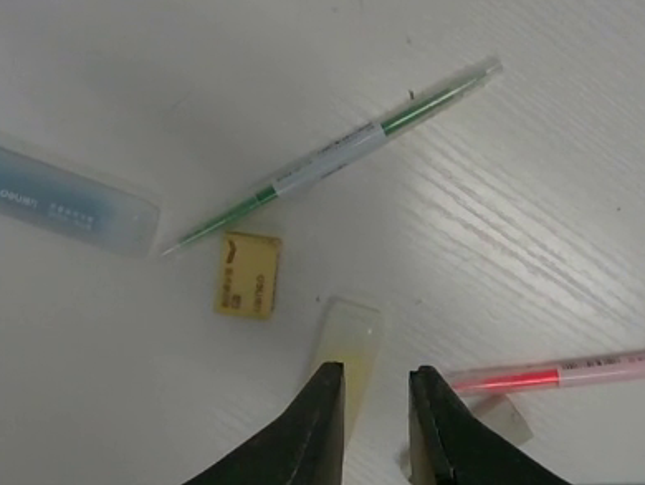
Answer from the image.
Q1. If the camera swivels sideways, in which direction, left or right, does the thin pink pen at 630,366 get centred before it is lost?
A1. Right.

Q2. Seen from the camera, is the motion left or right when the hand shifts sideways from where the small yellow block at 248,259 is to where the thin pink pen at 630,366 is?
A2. Right.

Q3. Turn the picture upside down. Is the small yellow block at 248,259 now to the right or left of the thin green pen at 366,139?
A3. Right.

